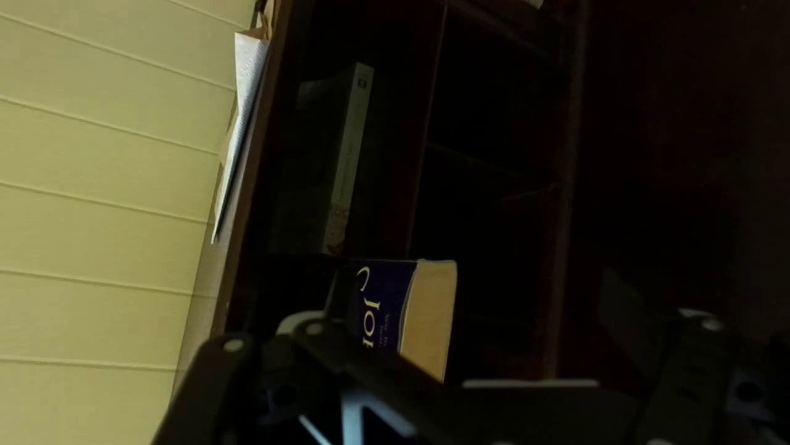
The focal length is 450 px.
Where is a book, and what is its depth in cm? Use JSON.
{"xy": [324, 131], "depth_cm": 48.0}
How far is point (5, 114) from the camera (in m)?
0.438
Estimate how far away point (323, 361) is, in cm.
10.3
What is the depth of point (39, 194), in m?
0.445
